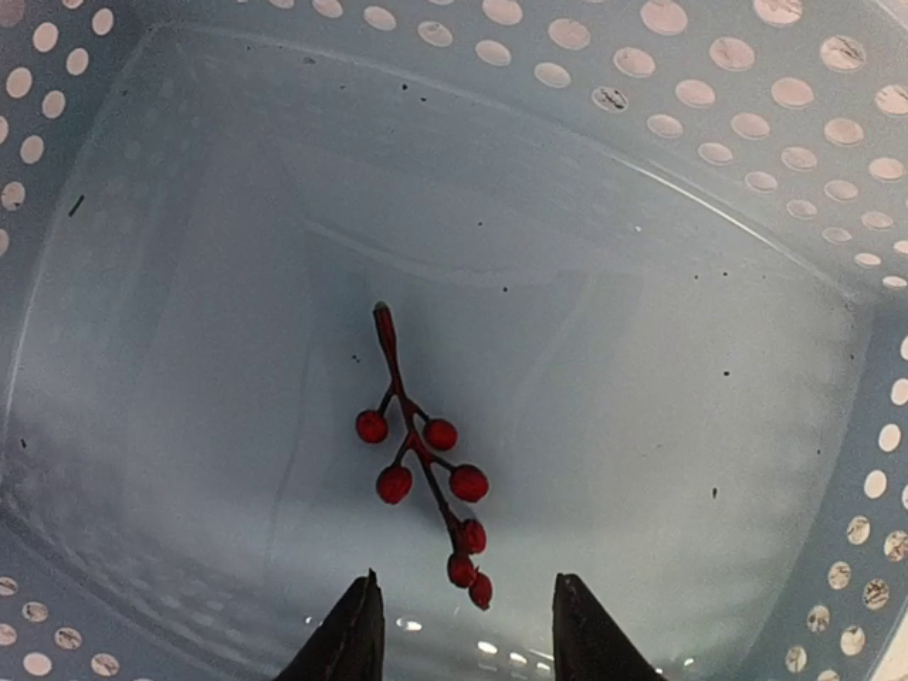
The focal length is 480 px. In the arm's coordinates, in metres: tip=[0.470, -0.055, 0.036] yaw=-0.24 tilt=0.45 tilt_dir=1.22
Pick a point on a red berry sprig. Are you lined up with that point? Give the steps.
Red berry sprig: pixel (468, 483)
Going straight down, the gripper lands at: (466, 589)
Gap right in the picture ≈ 0.002 m
Gap up in the picture ≈ 0.023 m
Picture right, in the arm's axes = (cos(yaw), sin(yaw)) = (cos(-0.24), sin(-0.24)) = (0.971, -0.238)
Picture up, in the arm's axes = (-sin(yaw), cos(yaw)) = (0.238, 0.971)
Move = gap right × picture right + gap up × picture up = 0.002 × (0.971, -0.238) + 0.023 × (0.238, 0.971) = (0.007, 0.022) m
New position = tip + move = (0.470, -0.055) + (0.007, 0.022) = (0.477, -0.033) m
Distance to move = √(0.007² + 0.022²) = 0.023 m
Lined up (within 0.02 m)? 0.023 ≥ 0.02, so no
